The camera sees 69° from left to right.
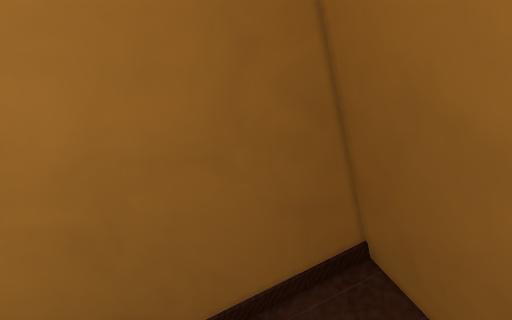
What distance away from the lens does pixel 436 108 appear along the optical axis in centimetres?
115.0

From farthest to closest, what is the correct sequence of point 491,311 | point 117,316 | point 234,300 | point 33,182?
point 234,300 > point 117,316 > point 33,182 > point 491,311

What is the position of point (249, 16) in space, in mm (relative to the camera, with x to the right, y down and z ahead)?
(-26, -573, 1493)

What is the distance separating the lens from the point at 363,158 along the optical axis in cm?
177.7

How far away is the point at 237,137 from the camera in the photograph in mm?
1681

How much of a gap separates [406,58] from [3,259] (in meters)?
1.736

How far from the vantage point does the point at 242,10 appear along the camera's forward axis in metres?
1.476

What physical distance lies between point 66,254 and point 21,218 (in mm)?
246

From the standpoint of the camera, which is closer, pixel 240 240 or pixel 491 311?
pixel 491 311

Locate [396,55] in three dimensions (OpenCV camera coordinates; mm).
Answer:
(462, -343, 1229)

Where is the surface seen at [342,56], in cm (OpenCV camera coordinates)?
(36.3, -43.4, 156.9)

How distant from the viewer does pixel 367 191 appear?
1.889 metres

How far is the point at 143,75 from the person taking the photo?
1451mm

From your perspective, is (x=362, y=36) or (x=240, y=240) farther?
(x=240, y=240)

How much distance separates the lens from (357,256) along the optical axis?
2198mm

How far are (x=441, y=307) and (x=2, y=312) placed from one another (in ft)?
6.341

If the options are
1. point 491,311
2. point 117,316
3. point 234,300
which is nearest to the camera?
point 491,311

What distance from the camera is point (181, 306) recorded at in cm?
195.3

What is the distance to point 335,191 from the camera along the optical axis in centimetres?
198.6

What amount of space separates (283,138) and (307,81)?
28.3cm

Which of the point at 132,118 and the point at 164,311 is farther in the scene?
the point at 164,311

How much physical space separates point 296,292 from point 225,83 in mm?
1282

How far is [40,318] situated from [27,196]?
63.1cm
